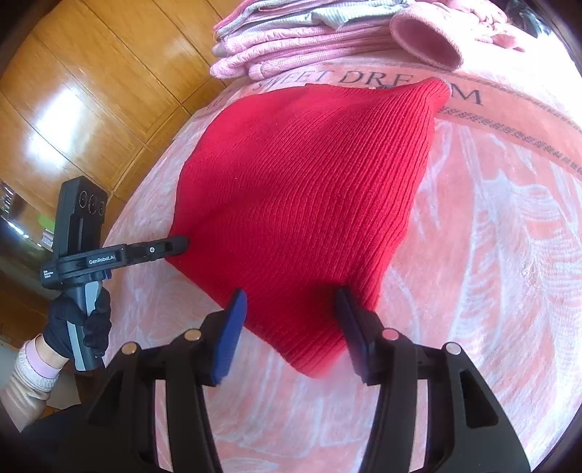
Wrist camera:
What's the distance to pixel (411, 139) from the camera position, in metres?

around 0.120 m

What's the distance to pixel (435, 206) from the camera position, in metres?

around 0.133 m

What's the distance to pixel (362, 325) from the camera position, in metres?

around 0.082 m

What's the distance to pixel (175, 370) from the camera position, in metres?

around 0.055 m

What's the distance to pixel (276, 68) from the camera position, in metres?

around 0.351 m

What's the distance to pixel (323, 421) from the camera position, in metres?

around 0.102 m

